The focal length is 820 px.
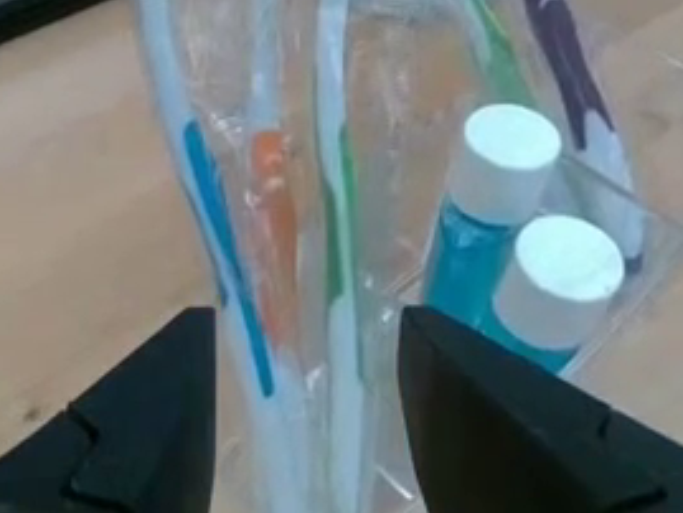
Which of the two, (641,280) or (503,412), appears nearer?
(503,412)

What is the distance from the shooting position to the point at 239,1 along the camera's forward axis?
0.484 ft

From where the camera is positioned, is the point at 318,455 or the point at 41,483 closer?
the point at 41,483

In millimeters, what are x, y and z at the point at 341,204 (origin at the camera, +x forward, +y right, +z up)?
(160, -1, 10)

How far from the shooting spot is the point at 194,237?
29.0cm

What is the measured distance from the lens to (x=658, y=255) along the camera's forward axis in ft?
0.977

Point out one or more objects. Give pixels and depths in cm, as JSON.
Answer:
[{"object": "teal tube", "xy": [524, 245], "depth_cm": 17.8}]

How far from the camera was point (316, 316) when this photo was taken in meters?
0.167

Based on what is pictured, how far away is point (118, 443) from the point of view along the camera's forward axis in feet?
0.223

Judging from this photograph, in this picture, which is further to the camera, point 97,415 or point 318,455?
point 318,455

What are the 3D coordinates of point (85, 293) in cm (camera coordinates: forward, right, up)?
(27.0, -8.7, -1.3)

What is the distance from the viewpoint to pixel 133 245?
0.284 metres

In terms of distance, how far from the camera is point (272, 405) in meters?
0.171

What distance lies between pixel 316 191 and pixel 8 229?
0.168m

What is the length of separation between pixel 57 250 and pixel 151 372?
213 millimetres

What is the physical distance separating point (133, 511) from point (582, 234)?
5.53 inches

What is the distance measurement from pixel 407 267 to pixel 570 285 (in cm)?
11.3

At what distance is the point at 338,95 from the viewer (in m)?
0.151
